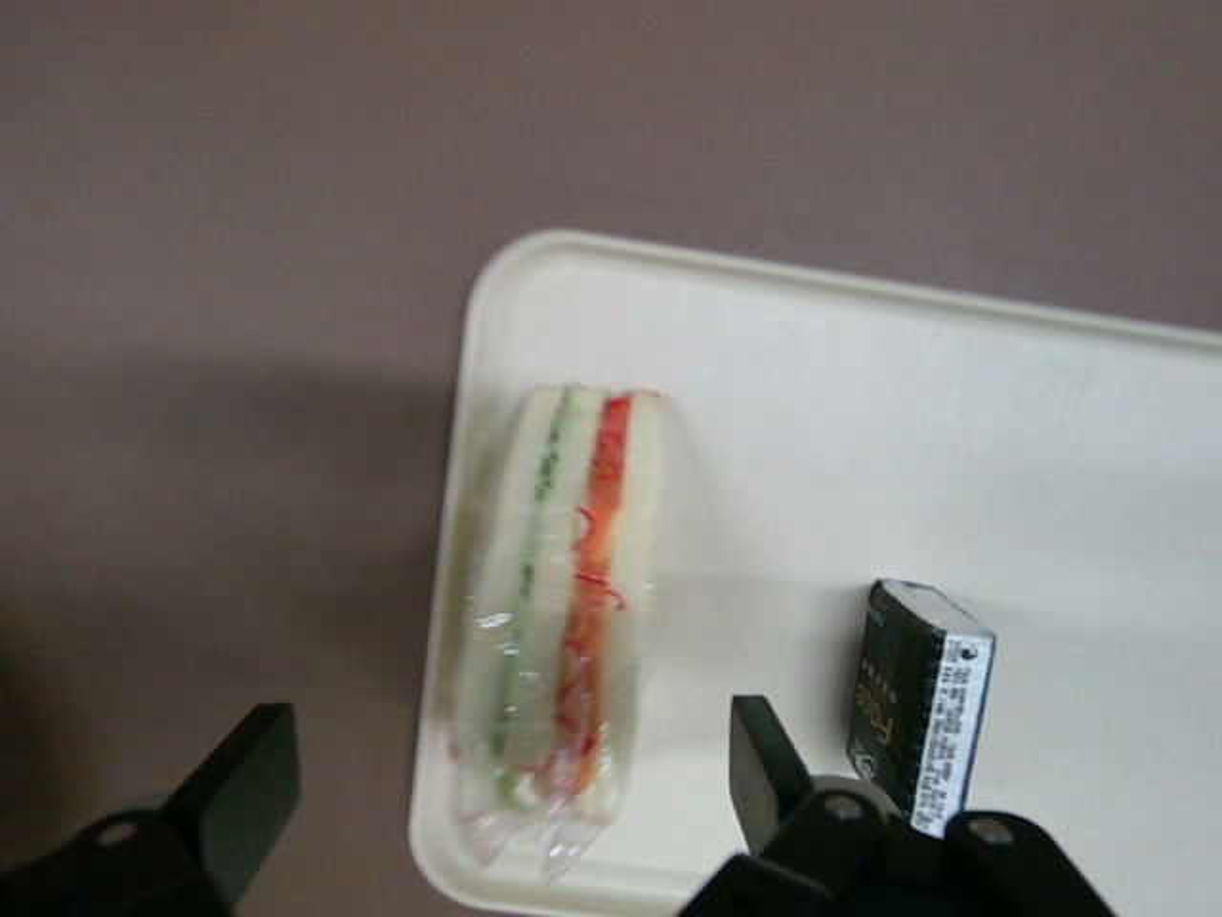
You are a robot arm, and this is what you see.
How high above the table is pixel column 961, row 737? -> roughly 0.063 m
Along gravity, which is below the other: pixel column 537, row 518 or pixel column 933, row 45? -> pixel column 933, row 45
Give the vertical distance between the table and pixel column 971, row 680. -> roughly 0.064 m
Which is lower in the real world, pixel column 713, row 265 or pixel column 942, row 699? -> pixel column 713, row 265
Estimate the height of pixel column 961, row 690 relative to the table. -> roughly 0.063 m
